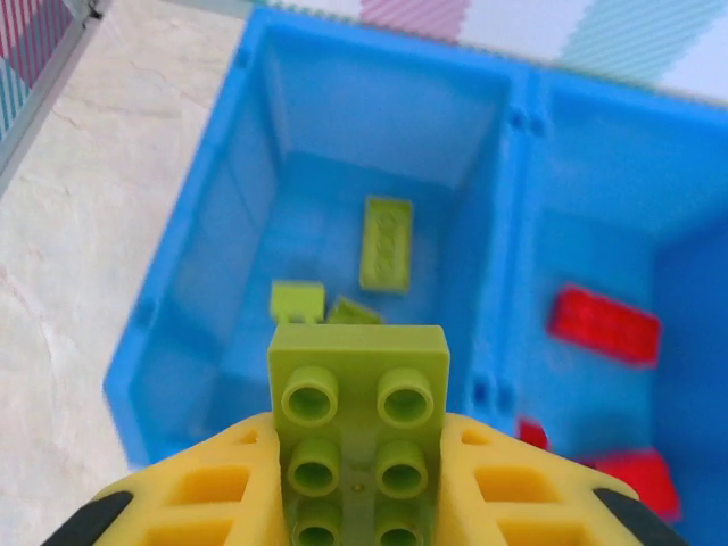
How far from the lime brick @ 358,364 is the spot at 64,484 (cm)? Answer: 27.2 cm
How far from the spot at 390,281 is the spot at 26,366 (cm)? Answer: 23.7 cm
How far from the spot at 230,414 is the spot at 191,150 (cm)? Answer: 19.4 cm
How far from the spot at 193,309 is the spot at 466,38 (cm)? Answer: 32.9 cm
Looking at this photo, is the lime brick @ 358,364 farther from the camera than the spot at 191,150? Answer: nope
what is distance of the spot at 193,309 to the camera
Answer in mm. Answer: 217 mm
